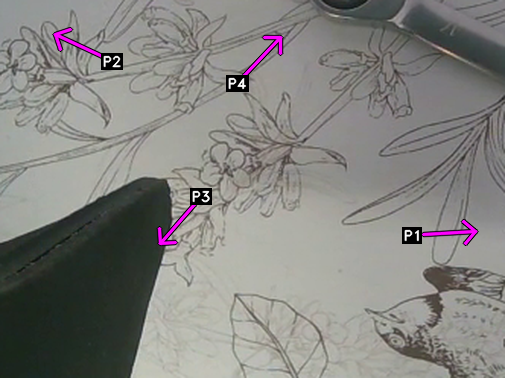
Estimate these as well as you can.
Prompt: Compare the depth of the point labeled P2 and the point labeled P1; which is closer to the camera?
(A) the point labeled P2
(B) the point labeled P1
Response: B

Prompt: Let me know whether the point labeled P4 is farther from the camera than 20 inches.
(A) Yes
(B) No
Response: B

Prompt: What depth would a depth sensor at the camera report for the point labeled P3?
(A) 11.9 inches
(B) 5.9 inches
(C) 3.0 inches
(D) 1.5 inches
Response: B

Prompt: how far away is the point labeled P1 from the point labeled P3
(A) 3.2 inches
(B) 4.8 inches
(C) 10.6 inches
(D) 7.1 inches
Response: B

